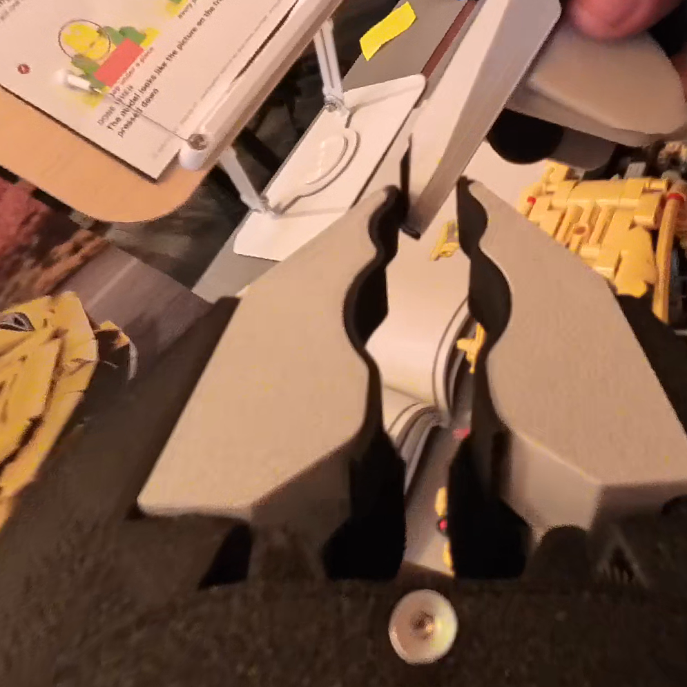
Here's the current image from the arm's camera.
What distance separates the surface at x=184, y=337 from the camera, in mm?
93 millimeters
What distance separates the surface at x=196, y=88 from the camera, in mm?
386 millimeters
What distance separates the surface at x=285, y=457 from the camera, in mm?
74 millimeters
What distance separates the surface at x=640, y=645 from the camera, in mm?
51 millimeters
What distance separates the surface at x=126, y=355 from the camera, in mm?
427 millimeters
What distance separates the surface at x=346, y=3 from the camera, in mm?
3092 millimeters
In this picture, how far from the camera is the surface at x=597, y=105, in mm?
120 millimeters
Kindly provide the distance between the surface at x=346, y=3 and the surface at x=184, y=337. (Unit: mm)
3642 millimeters
